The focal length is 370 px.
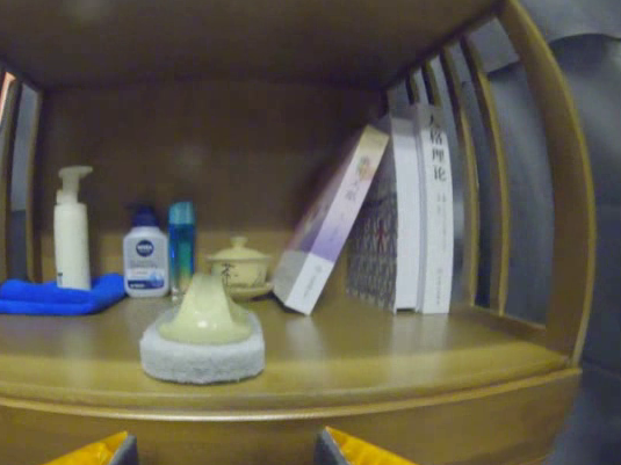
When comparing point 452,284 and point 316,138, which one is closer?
point 452,284

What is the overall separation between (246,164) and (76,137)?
260 millimetres

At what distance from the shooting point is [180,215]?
45.1 cm

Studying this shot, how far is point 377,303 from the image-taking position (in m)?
0.42

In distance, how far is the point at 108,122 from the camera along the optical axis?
0.47m

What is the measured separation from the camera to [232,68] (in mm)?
480

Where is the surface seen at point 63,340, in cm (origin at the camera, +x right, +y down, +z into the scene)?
(-18.8, 9.1, 23.0)

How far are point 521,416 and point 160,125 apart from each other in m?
0.56

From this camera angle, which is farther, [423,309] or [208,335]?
[423,309]

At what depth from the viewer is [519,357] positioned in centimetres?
22.6

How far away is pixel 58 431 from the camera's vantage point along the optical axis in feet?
0.41

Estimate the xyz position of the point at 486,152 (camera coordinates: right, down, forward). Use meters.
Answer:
(0.190, -0.102, 0.355)

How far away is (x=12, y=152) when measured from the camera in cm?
35.6

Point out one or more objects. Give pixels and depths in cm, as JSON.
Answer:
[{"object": "lidded cup", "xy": [238, 269], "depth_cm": 43.0}, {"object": "white pump bottle", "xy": [70, 230], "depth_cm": 38.7}, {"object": "closed drawer", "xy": [212, 447], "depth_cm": 14.6}, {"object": "blue cloth", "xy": [56, 297], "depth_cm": 32.1}, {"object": "pale handle", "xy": [202, 336], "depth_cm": 18.7}]

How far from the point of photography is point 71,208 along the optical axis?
1.283 feet

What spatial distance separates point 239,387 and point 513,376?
0.18 metres

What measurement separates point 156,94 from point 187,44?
12.8cm

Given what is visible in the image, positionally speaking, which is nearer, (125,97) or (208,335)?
(208,335)
